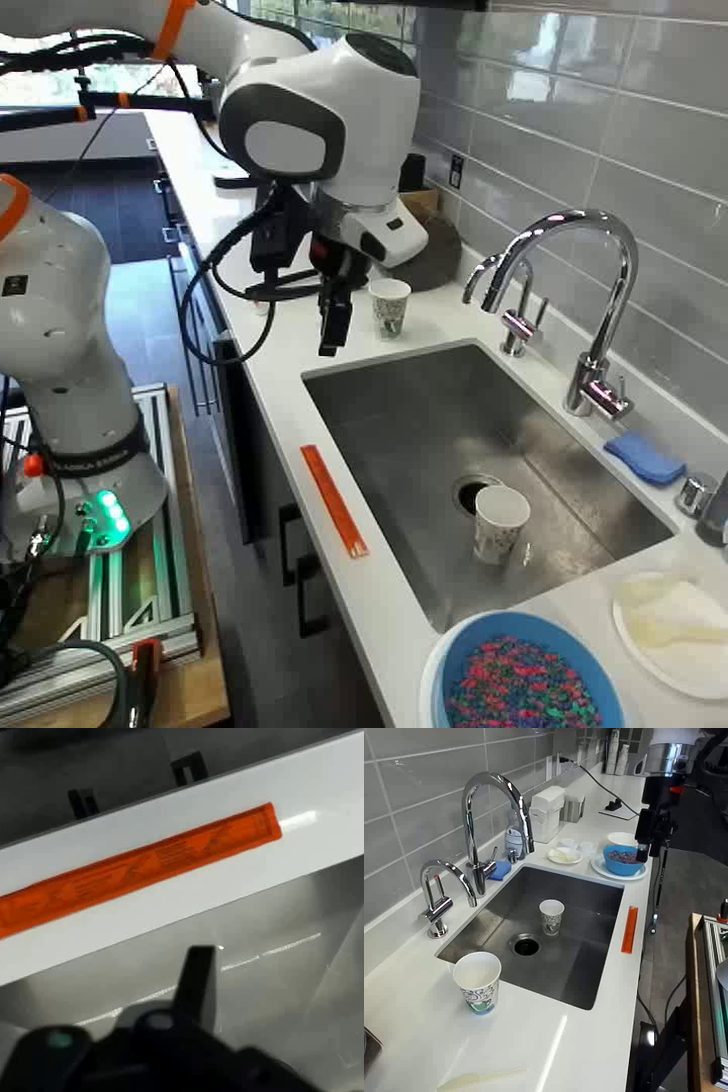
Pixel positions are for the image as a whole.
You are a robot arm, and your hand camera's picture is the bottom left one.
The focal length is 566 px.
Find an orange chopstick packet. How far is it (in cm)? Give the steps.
Position in the image: (122, 878)
Opposite edges: (111, 856), (124, 894)
Apparent size = sqrt((124 - 111)**2 + (894 - 856)**2) = 40 px
Actual size ~ 2.6 cm
Depth = focal length * actual size / apparent size = 566 * 2.6 / 40 = 36.8 cm
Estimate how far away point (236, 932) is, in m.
0.598
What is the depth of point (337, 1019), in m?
0.647
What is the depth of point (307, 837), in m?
0.407
